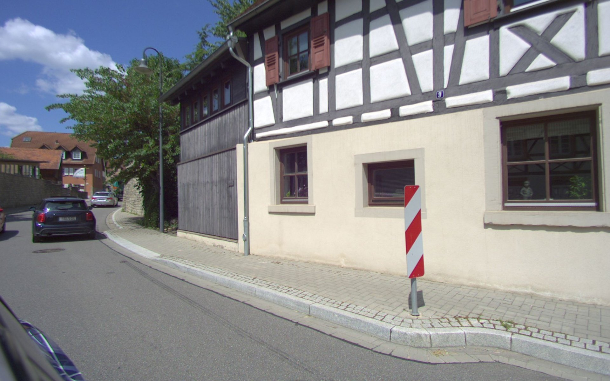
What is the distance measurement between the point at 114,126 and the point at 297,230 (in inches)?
375

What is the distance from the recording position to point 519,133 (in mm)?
4510

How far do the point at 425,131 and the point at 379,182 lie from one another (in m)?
1.18

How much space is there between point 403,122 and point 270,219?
3.35 metres

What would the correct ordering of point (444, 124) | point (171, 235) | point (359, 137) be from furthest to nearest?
point (171, 235) → point (359, 137) → point (444, 124)

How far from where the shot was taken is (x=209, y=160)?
889 centimetres

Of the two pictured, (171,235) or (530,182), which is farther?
(171,235)

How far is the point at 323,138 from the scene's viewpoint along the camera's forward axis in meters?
5.96

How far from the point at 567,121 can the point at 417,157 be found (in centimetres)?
181

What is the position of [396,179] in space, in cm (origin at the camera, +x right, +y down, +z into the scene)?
(161, -17, 529)

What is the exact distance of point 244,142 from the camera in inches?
286

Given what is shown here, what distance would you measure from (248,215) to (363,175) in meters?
3.06

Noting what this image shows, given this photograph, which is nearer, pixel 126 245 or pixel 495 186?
pixel 495 186

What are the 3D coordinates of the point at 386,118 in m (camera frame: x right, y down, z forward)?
(1.46, -1.16, 5.38)

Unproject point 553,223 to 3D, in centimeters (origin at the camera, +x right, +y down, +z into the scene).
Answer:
(303, 39, 379)

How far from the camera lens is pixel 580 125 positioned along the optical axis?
163 inches

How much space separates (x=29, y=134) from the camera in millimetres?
56498

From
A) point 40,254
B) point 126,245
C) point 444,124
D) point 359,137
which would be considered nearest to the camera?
point 444,124

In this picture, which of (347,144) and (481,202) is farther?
(347,144)

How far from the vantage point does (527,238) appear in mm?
3979

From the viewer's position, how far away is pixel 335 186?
19.0 ft

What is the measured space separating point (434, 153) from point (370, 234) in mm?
1599

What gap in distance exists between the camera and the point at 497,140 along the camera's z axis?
13.7ft
